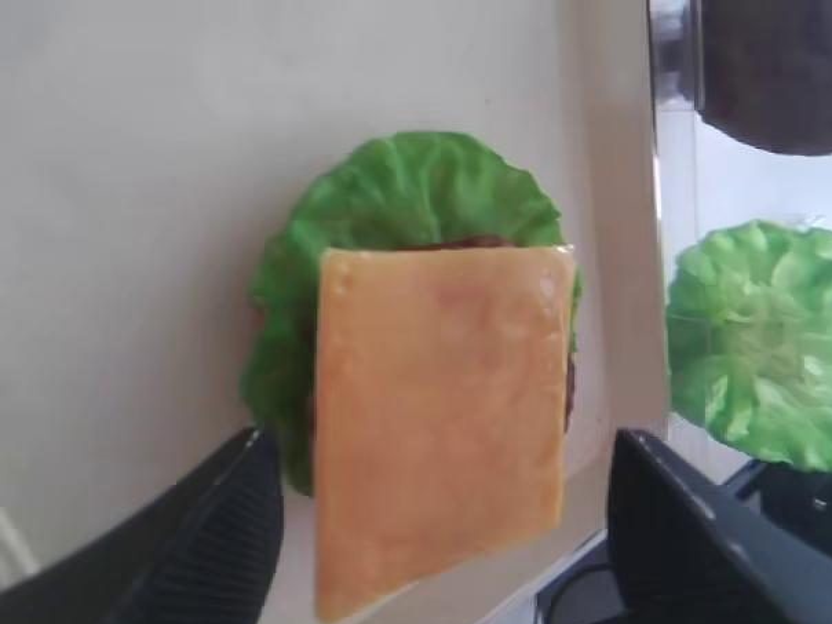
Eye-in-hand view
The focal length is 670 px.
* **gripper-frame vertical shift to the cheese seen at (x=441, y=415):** 0.9 inches down
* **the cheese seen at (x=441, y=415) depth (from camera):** 6.9 inches
